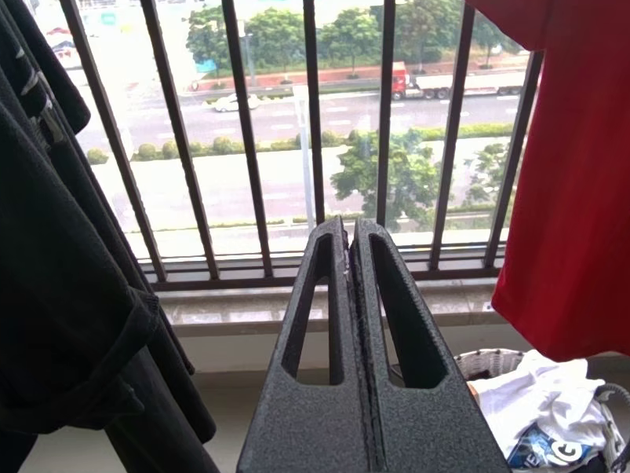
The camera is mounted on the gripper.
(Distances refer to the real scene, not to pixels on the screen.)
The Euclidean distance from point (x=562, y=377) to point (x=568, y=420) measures 7.6 cm.
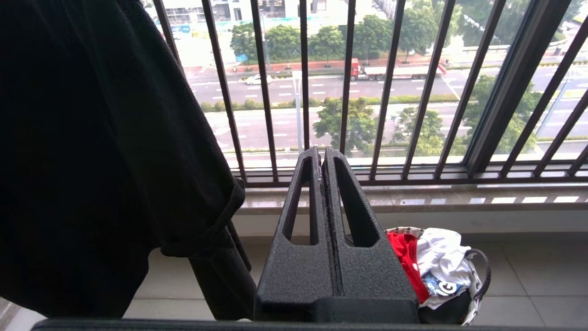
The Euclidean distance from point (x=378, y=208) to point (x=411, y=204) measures 14.6 cm.
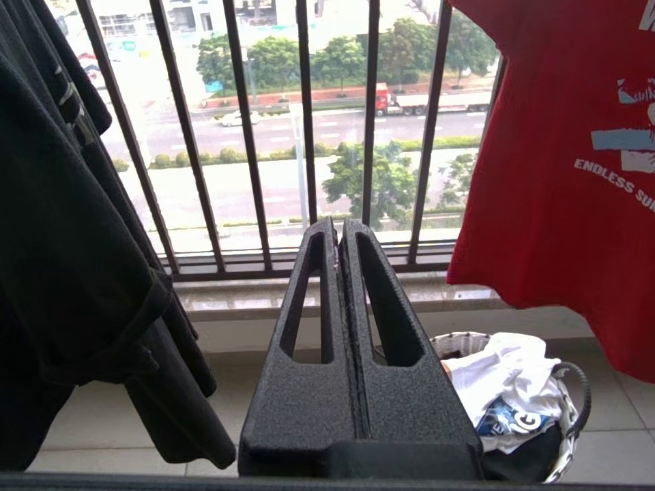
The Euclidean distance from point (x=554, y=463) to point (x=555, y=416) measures 8.1 cm.
